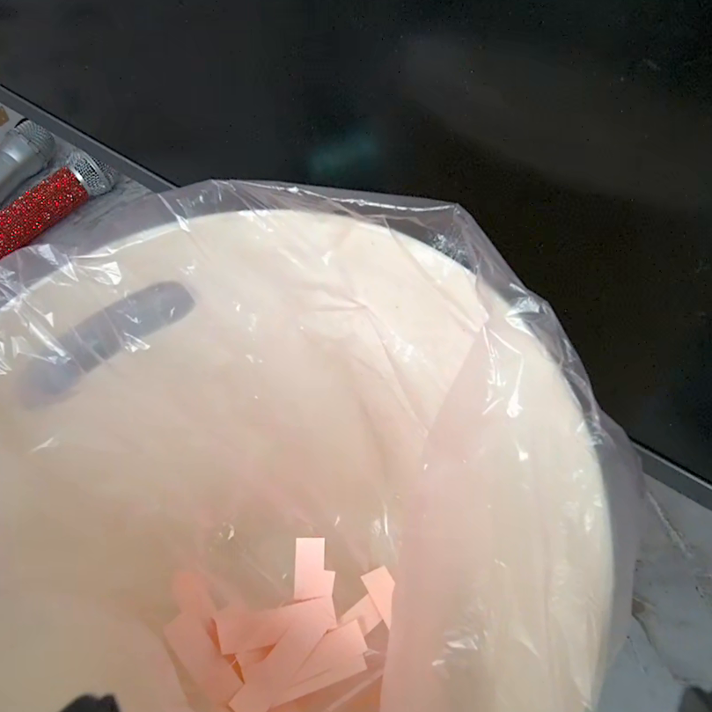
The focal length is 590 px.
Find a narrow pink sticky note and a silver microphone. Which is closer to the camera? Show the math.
Narrow pink sticky note: pixel (208, 669), depth ≈ 33.9 cm
Silver microphone: pixel (20, 159), depth ≈ 68.3 cm
Comparison: 33.9 < 68.3
Closer: narrow pink sticky note
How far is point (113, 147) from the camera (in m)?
0.43
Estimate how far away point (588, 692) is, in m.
0.17
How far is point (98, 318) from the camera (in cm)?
25.9
